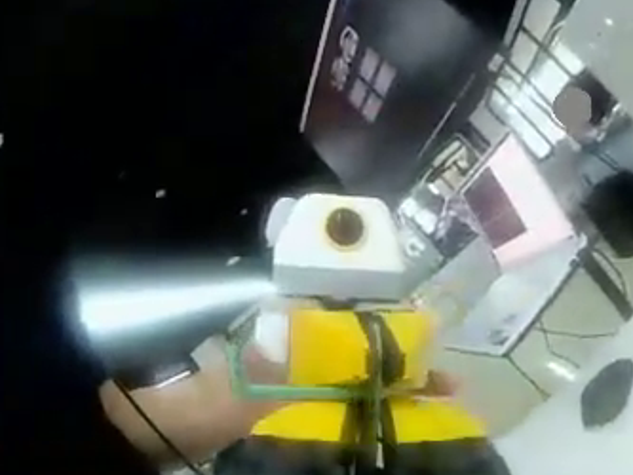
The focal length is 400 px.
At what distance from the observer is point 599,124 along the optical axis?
7.469 feet

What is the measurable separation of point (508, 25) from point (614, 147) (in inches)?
124.15

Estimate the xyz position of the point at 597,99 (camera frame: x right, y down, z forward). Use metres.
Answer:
(1.961, -0.953, 2.197)

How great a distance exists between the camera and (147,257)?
13.217ft

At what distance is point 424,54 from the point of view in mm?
583

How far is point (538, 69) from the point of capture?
15.480 ft

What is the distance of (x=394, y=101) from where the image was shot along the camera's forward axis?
71.3 cm

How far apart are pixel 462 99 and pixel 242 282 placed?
5.05 meters

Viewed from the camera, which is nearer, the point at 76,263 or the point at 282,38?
the point at 282,38

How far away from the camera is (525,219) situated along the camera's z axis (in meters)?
0.71

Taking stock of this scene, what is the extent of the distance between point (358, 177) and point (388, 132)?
0.696 ft

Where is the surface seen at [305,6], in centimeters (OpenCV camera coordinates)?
(-12.4, -169.7, 262.3)

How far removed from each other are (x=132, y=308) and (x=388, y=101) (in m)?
4.13

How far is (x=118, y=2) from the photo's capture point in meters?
1.87

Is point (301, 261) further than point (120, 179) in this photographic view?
No

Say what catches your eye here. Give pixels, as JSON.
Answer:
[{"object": "thin green hook", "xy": [301, 390]}]

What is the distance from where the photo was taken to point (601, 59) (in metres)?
0.31

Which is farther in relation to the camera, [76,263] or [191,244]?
[191,244]
